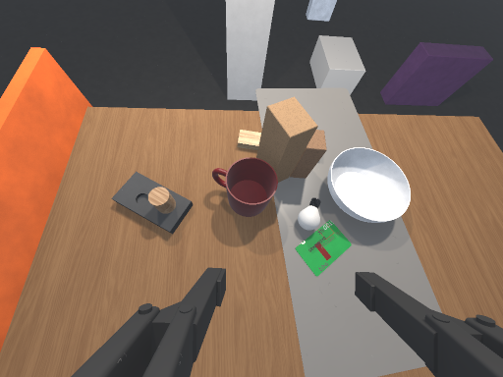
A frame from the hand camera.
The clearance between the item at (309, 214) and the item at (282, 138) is 2 inches.
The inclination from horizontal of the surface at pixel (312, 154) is 90°.
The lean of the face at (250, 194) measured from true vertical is 90°.
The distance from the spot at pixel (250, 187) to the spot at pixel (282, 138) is 5 inches.
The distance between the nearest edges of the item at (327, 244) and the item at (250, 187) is 3 inches.
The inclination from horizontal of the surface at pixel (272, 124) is 89°.
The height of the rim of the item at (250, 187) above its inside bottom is 3 inches.
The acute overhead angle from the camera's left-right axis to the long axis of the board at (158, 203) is 27°.
